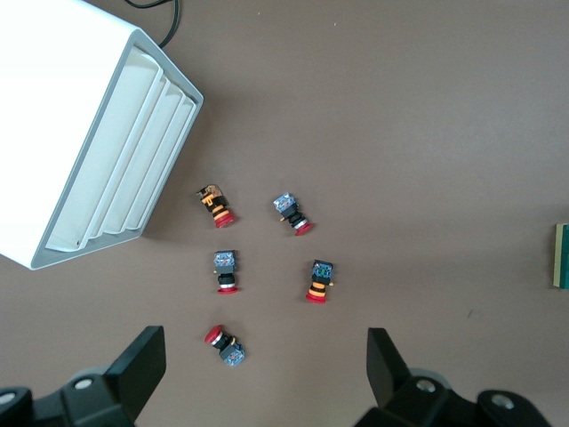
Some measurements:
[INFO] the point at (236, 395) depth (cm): 67
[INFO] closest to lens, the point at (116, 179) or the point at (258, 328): point at (116, 179)
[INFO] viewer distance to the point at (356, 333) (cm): 66
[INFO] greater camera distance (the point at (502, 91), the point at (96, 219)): point at (502, 91)
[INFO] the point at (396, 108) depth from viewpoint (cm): 63
